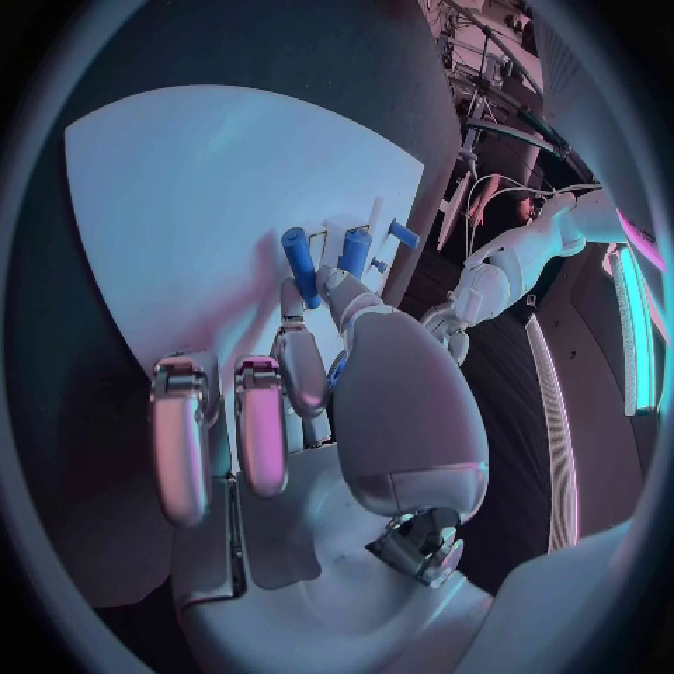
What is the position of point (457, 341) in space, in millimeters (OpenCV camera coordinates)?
(256, 10, 337)

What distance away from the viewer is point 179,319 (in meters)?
0.078

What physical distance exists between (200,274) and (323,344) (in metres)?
0.198

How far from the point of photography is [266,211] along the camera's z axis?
0.093 meters

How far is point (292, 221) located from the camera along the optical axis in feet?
0.369

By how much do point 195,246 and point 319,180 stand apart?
0.085m

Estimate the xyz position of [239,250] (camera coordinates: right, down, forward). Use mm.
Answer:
(-51, -37, 92)

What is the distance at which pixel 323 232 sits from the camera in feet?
0.409

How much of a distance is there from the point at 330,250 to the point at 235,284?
0.074m

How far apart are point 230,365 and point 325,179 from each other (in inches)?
5.01

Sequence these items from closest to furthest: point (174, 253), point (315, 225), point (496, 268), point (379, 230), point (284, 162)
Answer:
point (174, 253)
point (284, 162)
point (315, 225)
point (379, 230)
point (496, 268)

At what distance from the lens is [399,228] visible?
0.754 ft

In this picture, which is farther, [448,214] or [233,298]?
[448,214]

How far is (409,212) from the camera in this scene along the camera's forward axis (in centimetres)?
29.1

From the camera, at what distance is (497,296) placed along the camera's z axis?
10.59 inches

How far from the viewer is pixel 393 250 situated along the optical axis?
320 millimetres

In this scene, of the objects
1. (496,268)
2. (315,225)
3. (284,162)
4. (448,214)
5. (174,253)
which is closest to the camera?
(174,253)

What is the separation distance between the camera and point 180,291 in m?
0.073

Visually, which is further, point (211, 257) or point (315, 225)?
point (315, 225)

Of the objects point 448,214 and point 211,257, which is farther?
point 448,214

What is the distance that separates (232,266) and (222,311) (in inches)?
0.91

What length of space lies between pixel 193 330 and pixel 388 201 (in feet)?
0.753

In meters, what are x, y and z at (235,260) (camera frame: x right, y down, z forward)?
(-0.053, -0.033, 0.092)
